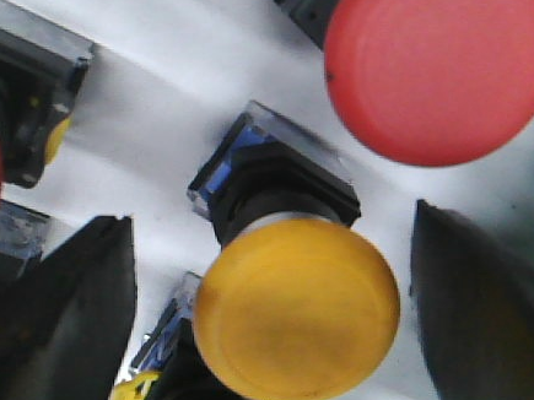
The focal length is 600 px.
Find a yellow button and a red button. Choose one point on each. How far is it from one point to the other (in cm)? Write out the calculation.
Yellow button: at (297, 319), depth: about 10.8 cm
Red button: at (445, 33), depth: about 9.4 cm
Difference across the image: about 5.4 cm
Depth difference = 10.8 - 9.4 = 1.4 cm
Straight-line distance = sqrt(difference across the image^2 + depth difference^2) = sqrt(5.4^2 + 1.4^2) = 5.6 cm
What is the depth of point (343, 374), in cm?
11.3
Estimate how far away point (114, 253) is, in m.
0.104
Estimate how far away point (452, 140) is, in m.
0.100
